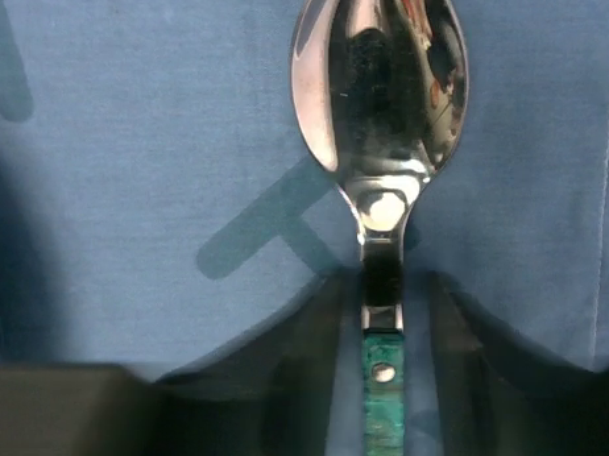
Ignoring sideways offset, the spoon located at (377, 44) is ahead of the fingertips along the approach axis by 0.02 m.
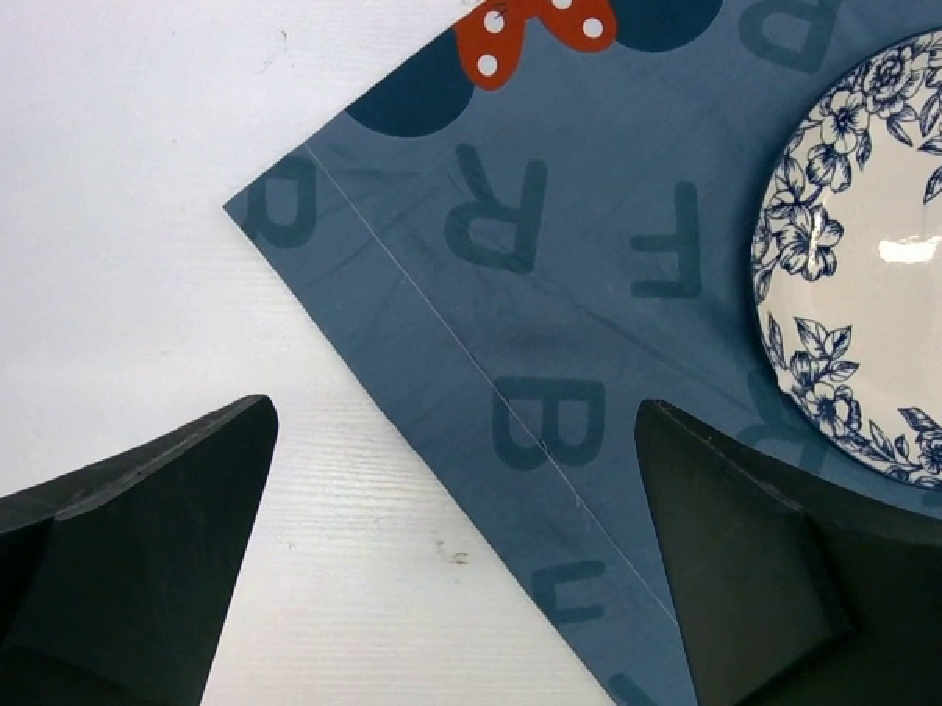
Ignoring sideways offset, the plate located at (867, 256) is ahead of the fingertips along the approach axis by 0.14 m.
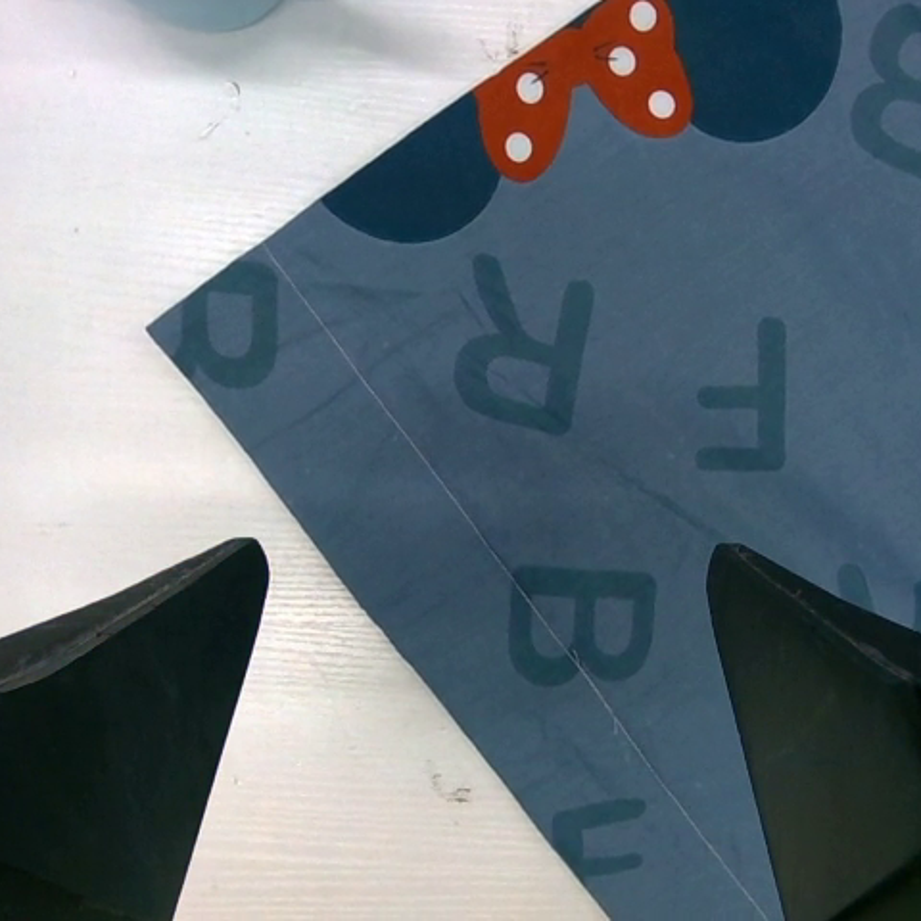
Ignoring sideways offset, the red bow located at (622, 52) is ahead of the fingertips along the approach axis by 0.20 m.
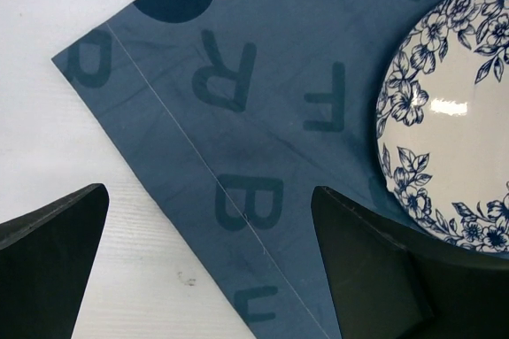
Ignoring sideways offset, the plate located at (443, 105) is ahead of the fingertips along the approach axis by 0.13 m.
